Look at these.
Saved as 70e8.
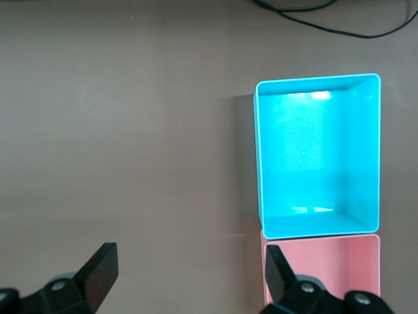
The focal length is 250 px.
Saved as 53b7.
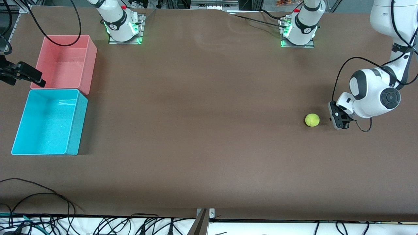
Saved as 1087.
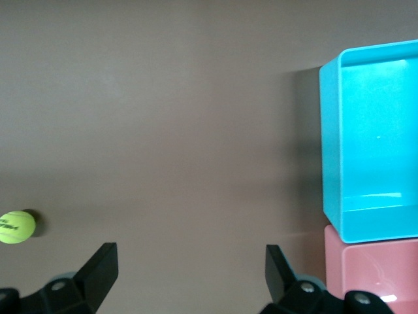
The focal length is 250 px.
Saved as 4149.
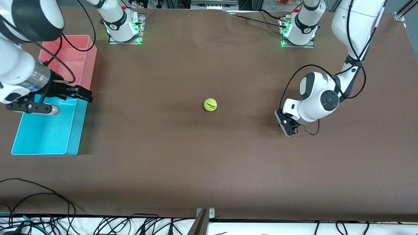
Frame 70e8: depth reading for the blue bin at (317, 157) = 59.6 cm
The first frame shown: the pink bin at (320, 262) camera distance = 61.6 cm
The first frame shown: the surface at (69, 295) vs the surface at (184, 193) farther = the surface at (184, 193)
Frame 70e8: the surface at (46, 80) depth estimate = 58.4 cm
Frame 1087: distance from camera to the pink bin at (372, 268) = 53.7 cm
